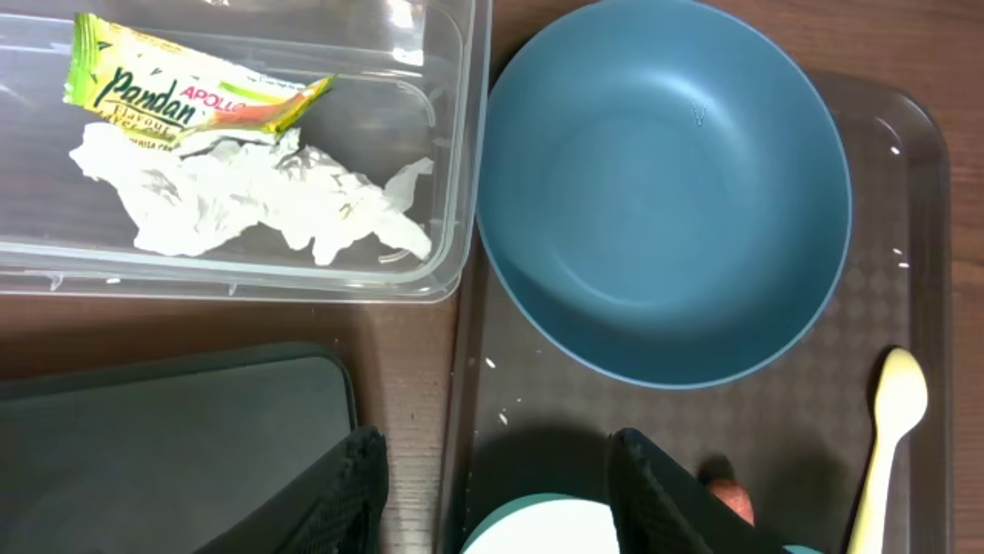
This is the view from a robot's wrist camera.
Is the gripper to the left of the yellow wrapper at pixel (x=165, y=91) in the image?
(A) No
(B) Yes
(A) No
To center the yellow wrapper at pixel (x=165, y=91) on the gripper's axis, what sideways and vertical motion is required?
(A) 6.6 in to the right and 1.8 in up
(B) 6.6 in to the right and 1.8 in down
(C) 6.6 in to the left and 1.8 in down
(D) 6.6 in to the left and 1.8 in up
(D) 6.6 in to the left and 1.8 in up
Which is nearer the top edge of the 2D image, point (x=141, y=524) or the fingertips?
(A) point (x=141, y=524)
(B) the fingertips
(B) the fingertips
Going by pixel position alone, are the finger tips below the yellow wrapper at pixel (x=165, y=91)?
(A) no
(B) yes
(B) yes
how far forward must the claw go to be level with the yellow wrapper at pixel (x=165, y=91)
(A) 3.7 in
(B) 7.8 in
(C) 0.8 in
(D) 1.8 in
(B) 7.8 in
